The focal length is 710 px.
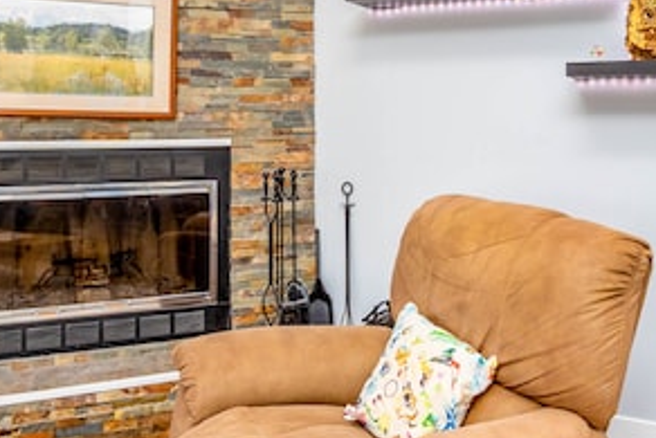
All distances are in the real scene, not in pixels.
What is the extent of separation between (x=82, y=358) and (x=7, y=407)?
357 millimetres

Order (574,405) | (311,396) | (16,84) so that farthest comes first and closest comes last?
(16,84) → (311,396) → (574,405)

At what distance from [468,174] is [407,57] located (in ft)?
1.97

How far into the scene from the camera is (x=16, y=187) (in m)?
3.01

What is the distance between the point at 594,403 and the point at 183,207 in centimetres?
209

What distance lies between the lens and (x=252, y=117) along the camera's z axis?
3285 mm

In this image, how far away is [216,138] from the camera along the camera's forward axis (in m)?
3.22

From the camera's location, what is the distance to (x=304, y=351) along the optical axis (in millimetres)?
2135

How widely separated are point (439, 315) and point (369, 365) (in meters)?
0.28

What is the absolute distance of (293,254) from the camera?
11.2ft

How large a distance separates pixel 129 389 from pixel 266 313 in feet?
2.31

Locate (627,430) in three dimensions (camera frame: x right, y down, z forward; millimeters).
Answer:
(1179, 818, 2757)

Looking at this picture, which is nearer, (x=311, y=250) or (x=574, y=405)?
(x=574, y=405)

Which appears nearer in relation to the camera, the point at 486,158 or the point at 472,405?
the point at 472,405

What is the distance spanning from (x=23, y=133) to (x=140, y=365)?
104 centimetres

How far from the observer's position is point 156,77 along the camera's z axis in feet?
10.2

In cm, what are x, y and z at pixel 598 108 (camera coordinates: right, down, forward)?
(108, -44, 267)

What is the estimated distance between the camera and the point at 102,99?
10.0 feet

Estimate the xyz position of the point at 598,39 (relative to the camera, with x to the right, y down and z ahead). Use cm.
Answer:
(108, -71, 263)

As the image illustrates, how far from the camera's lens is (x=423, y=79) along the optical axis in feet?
10.1

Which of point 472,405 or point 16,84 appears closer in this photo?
point 472,405

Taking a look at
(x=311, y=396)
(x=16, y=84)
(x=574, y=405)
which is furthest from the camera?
(x=16, y=84)

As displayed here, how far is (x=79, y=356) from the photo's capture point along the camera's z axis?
122 inches
